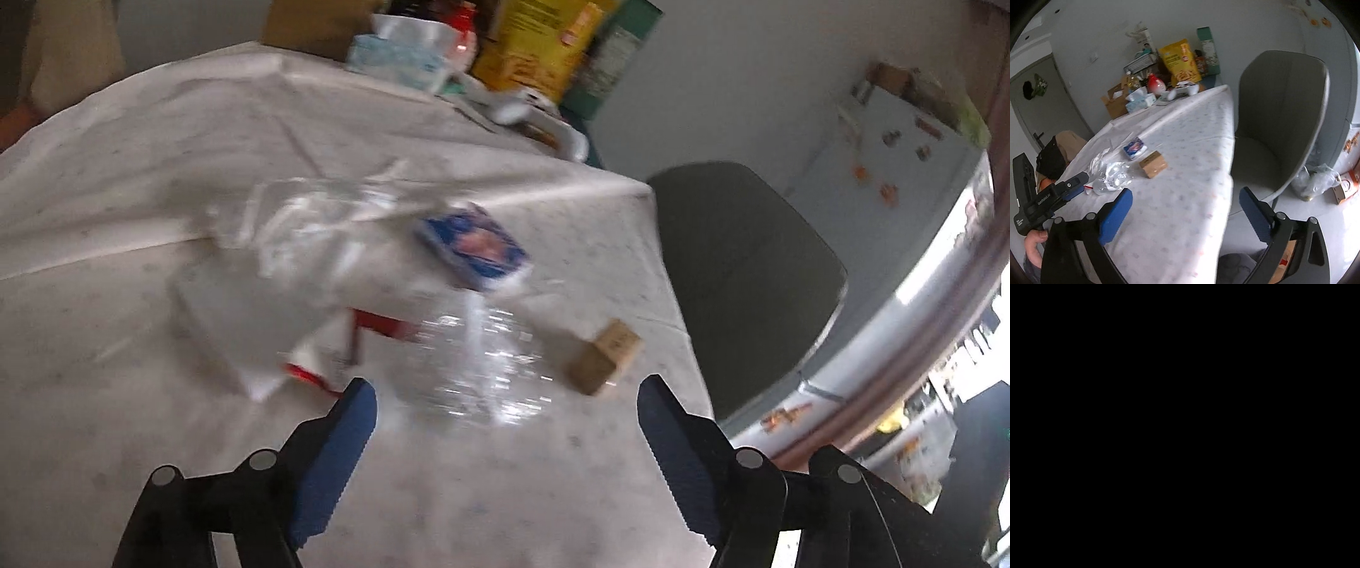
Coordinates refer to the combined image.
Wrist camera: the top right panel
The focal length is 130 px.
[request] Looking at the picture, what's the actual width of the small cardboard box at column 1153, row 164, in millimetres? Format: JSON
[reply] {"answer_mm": 47}
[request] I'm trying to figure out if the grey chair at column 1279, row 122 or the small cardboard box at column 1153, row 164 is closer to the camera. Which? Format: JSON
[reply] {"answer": "small cardboard box"}
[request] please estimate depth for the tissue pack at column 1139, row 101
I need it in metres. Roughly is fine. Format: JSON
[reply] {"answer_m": 0.59}
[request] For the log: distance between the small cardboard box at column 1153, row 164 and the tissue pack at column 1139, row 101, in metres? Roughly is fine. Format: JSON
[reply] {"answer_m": 0.46}
